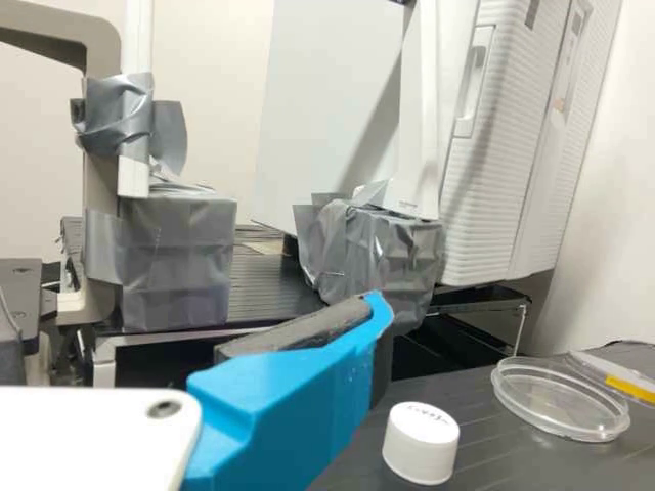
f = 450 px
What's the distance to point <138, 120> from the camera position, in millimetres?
It's 318 millimetres away.
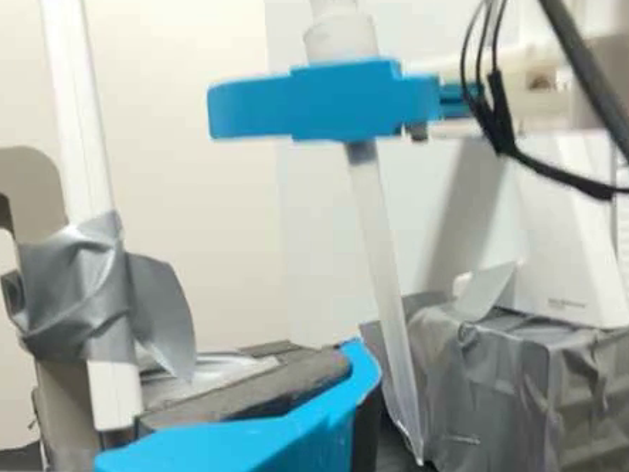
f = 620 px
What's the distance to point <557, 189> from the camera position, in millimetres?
It's 368 millimetres away.
